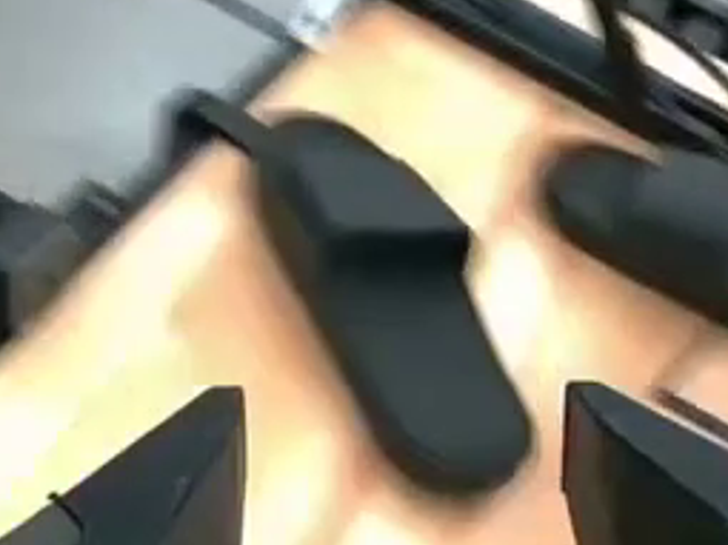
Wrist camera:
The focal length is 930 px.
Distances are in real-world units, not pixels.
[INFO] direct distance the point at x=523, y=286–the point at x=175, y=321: 9 inches
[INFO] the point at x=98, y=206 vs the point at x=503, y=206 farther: the point at x=503, y=206
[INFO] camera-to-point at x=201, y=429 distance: 4 inches
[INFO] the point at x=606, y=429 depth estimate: 4 inches
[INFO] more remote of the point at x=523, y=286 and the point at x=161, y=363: the point at x=523, y=286
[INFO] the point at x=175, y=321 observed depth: 19 inches
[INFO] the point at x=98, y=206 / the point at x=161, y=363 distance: 4 inches
